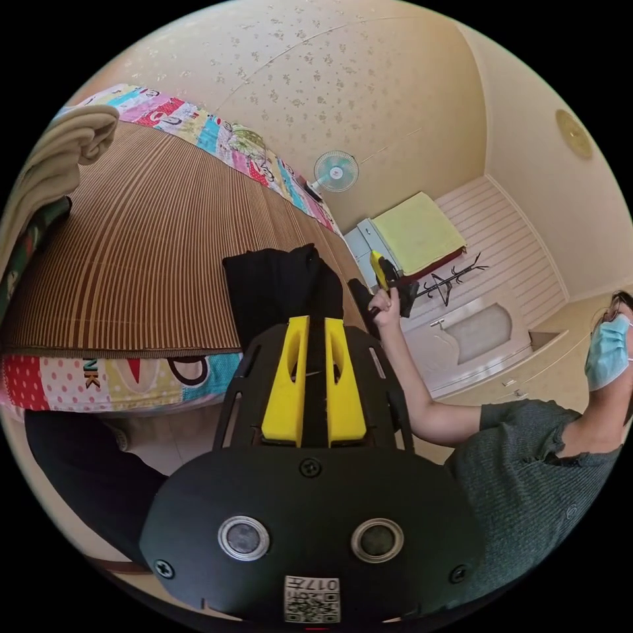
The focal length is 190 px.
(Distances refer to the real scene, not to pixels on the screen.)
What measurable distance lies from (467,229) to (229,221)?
12.566ft

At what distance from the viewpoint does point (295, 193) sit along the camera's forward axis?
150.0cm

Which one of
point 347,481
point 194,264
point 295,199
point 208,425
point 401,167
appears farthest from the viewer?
point 401,167

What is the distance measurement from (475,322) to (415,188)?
2.60 metres

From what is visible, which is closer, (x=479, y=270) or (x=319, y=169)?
(x=319, y=169)

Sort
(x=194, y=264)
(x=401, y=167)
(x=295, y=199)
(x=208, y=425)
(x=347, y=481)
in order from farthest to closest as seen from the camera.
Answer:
(x=401, y=167)
(x=295, y=199)
(x=208, y=425)
(x=194, y=264)
(x=347, y=481)

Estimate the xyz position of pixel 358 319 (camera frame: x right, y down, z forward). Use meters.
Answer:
(0.273, -0.030, 1.247)

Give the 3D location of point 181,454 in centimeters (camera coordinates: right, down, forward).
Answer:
(-82.2, 78.6, 76.0)

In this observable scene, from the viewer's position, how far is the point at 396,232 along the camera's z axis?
2854 mm

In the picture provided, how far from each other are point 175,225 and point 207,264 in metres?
0.18

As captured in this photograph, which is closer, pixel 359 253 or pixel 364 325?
pixel 364 325

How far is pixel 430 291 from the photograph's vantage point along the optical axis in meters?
2.86

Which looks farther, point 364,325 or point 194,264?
point 364,325

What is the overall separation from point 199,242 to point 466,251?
12.266 ft

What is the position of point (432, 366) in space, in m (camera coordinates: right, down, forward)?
(2.138, 0.796, 3.053)

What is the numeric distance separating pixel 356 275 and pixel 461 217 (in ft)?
9.63

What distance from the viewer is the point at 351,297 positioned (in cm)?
133.5

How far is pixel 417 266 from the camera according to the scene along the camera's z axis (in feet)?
8.94

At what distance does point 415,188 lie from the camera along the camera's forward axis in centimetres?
250.1

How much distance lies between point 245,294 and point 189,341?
221mm

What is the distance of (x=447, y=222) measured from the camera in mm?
2418

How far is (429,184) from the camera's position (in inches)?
95.82

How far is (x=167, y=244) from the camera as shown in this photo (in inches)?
15.53
